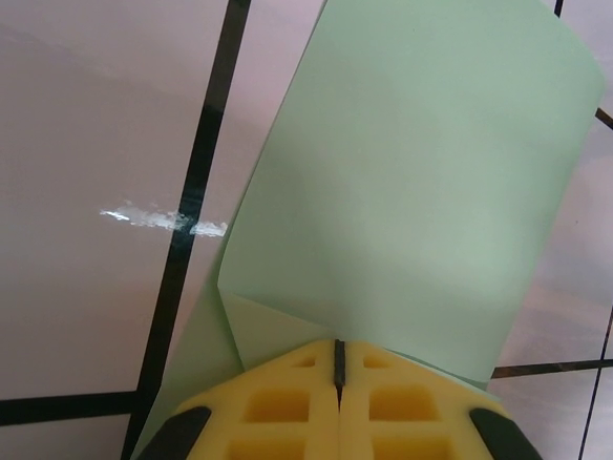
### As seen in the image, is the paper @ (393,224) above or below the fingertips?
above

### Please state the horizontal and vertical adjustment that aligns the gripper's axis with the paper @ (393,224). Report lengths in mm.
right by 13, then up by 24

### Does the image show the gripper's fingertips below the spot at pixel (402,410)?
no

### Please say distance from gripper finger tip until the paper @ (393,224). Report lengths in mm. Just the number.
34

